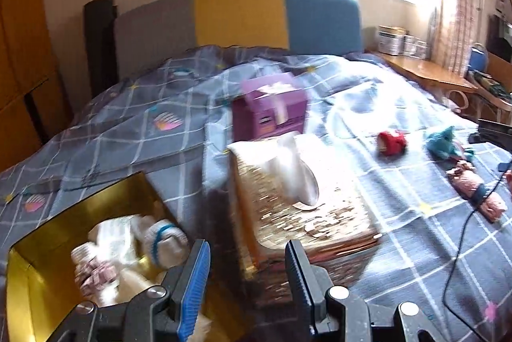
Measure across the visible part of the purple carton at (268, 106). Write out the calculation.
Real size ≈ 11.3 cm
Edges: (232, 112), (308, 100)
Size in pixels = √((308 − 232)² + (112 − 100)²) = 77 px
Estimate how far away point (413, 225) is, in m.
0.295
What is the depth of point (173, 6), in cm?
82.1
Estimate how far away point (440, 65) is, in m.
1.120
